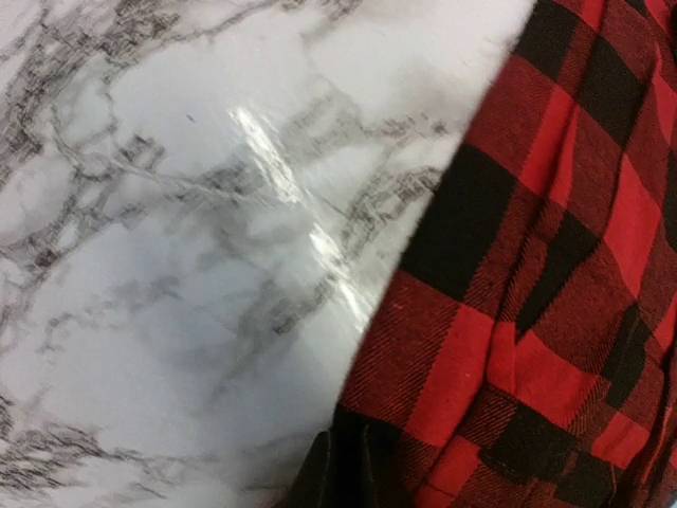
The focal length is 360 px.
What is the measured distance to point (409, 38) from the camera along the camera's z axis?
3.59 inches

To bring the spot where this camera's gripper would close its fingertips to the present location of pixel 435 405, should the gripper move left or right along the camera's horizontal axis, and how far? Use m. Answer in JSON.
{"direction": "right", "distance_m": 0.025}

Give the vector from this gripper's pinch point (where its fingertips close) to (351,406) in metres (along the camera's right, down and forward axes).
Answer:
(0.001, -0.013, 0.001)

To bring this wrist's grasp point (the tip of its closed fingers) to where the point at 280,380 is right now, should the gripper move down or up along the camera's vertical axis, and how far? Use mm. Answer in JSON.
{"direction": "up", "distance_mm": 21}

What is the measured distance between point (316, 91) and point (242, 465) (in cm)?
10.8

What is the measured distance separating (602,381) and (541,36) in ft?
0.41

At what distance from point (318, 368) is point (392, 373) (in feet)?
0.07

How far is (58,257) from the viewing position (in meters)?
0.08

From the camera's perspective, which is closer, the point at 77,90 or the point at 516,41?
the point at 77,90

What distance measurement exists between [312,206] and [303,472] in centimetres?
6.4

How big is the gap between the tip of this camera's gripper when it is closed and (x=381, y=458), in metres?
0.02

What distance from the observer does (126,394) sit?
3.30 inches

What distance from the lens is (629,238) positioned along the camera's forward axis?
0.10 metres

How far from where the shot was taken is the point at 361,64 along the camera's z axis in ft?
0.29

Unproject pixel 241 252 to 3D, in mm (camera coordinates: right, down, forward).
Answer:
(-26, -2, 88)

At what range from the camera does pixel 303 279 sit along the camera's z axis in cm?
9.1

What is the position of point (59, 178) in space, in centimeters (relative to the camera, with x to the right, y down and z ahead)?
(-8.0, -2.3, 7.7)

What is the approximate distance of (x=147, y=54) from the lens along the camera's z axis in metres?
0.08

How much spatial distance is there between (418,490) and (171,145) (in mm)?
123

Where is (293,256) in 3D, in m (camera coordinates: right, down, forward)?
(-0.013, -0.001, 0.090)

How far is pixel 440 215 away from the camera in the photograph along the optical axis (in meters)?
0.10

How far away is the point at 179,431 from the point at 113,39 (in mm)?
116

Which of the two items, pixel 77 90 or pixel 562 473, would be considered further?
pixel 562 473

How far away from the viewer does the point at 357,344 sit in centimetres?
9.4
